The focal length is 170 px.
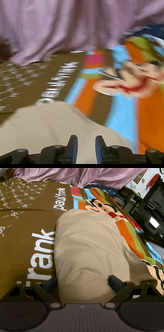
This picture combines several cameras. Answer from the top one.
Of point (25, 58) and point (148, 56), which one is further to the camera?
point (25, 58)

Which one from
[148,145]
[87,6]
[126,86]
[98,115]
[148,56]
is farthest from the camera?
[87,6]

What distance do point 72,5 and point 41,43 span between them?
14.23 inches

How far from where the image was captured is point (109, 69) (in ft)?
2.504

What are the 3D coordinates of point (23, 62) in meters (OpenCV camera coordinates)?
(-0.378, -0.134, 1.041)

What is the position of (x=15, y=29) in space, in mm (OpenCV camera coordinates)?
(-540, -443, 1265)

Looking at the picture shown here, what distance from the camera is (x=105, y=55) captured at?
961mm

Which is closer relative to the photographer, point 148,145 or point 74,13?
point 148,145

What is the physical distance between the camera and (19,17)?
48.47 inches

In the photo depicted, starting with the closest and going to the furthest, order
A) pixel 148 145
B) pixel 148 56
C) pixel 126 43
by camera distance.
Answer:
pixel 148 145, pixel 148 56, pixel 126 43

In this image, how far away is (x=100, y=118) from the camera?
44.4 centimetres

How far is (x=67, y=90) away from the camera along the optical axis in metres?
0.637

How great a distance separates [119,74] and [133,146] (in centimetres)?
42.0

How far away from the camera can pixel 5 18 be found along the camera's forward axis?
1300 millimetres

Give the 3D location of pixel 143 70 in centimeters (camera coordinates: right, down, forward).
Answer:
(23.3, -4.7, 61.5)

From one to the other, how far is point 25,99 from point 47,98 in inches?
3.64

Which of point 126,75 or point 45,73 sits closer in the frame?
point 126,75

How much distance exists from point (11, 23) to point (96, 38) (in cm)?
71.7

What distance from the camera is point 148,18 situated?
1206mm

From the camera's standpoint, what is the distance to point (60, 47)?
1164 millimetres

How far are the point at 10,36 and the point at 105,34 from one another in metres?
0.834

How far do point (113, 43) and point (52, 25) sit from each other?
459 millimetres

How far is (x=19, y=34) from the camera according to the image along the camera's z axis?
1.272 m
